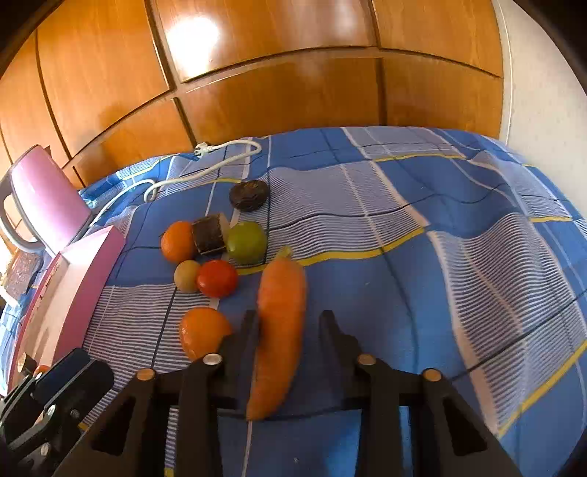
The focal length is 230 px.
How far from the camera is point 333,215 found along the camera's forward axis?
0.200 meters

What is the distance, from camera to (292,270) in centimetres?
13.1

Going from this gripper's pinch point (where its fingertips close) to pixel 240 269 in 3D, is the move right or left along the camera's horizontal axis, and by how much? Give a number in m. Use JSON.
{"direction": "left", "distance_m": 0.039}

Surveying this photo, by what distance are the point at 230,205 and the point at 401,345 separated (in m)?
0.215

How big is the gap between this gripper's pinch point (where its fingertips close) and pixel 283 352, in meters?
0.028

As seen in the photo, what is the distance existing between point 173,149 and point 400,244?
45.9 cm

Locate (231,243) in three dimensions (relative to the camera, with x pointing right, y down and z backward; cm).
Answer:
(-4.3, -0.9, -16.7)

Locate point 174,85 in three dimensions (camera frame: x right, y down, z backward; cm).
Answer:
(-21.9, -32.6, -30.1)

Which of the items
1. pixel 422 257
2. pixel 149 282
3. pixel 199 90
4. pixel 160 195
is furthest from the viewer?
pixel 199 90

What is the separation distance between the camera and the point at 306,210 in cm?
21.2

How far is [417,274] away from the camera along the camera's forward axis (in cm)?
13.9

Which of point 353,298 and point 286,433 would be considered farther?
point 353,298

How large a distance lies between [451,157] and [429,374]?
1.029 feet

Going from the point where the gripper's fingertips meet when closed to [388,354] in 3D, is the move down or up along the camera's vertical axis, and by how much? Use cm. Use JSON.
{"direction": "down", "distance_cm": 1.8}

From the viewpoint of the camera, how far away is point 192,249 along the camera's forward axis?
0.596 ft

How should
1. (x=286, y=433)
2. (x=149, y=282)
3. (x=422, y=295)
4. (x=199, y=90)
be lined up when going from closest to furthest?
1. (x=286, y=433)
2. (x=422, y=295)
3. (x=149, y=282)
4. (x=199, y=90)

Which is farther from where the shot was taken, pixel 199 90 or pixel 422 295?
pixel 199 90

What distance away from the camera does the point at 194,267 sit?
0.541ft

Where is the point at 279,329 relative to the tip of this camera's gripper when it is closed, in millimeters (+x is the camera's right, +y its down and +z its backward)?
(-5, 1, 20)

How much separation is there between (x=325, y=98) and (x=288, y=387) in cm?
43.4

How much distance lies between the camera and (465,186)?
19.5 centimetres

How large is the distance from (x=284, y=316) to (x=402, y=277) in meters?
0.086

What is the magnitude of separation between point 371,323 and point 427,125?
1.532 feet

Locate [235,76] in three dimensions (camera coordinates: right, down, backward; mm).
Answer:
(-94, -321, -303)

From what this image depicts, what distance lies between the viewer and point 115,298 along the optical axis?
17.9 cm

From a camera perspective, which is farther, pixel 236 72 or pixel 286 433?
pixel 236 72

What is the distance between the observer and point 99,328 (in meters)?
0.154
